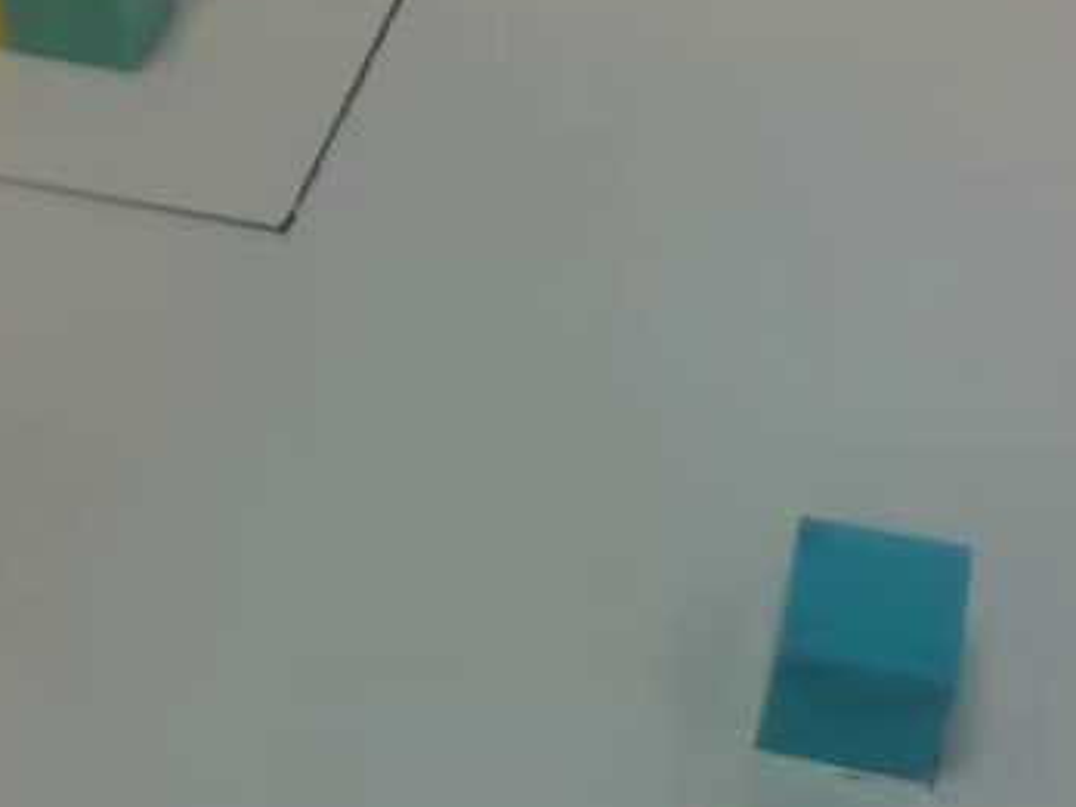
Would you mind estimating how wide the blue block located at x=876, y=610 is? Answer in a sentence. The real-world width of the blue block located at x=876, y=610 is close to 3.7 cm.
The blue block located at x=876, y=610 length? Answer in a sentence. At full length, the blue block located at x=876, y=610 measures close to 5.3 cm.
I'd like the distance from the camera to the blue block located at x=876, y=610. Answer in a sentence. From where the picture was taken, the blue block located at x=876, y=610 is about 40.3 cm away.
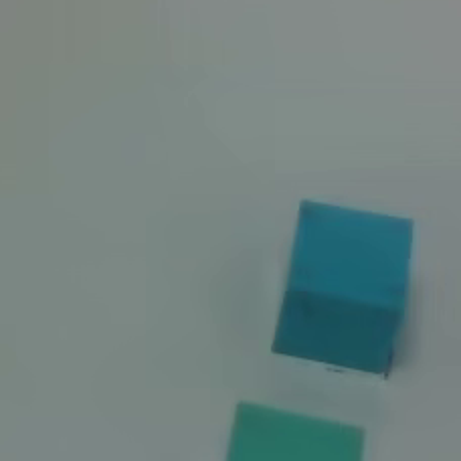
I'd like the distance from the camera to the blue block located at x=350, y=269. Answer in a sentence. From where the picture was taken, the blue block located at x=350, y=269 is about 40.1 cm away.
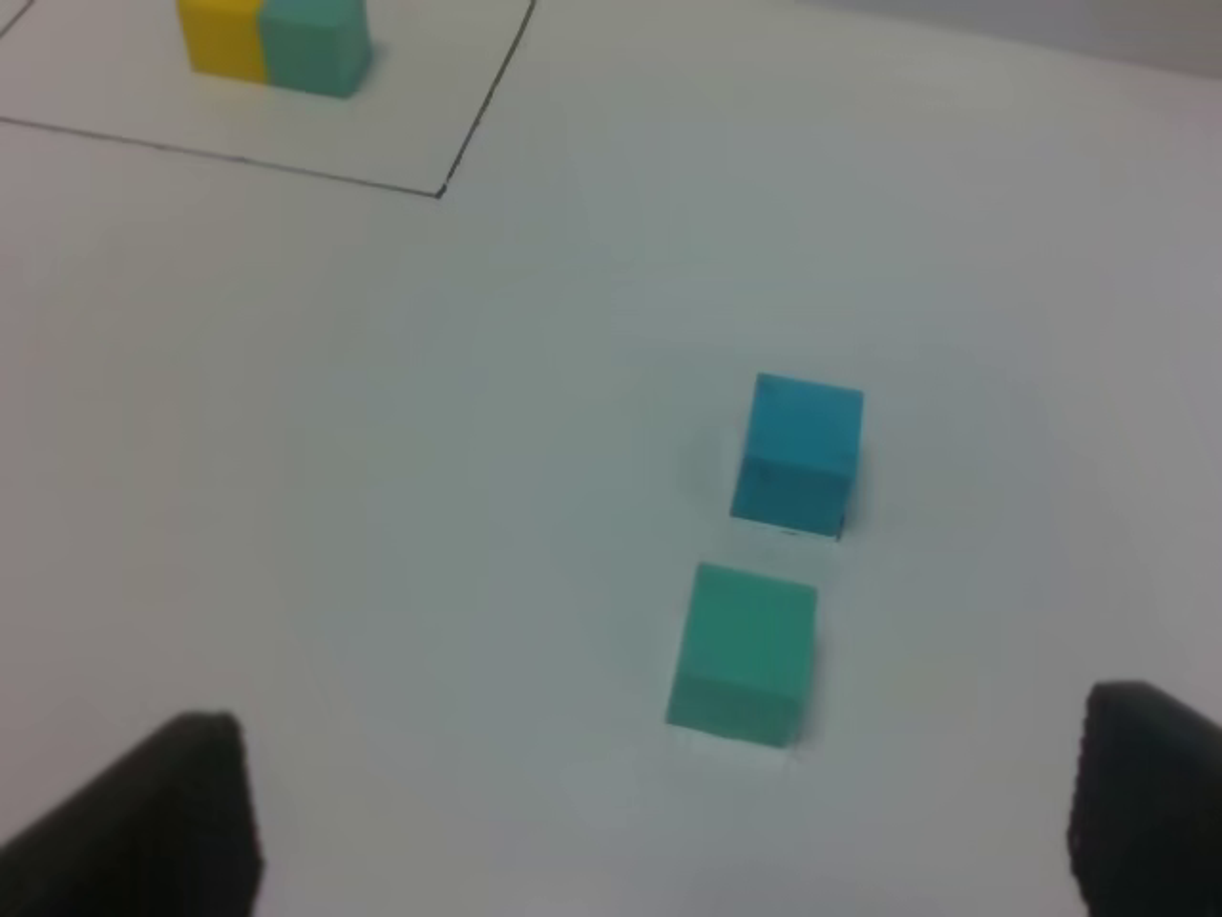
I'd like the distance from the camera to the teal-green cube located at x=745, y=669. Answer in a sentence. From where the picture was taken, the teal-green cube located at x=745, y=669 is about 34.6 cm away.
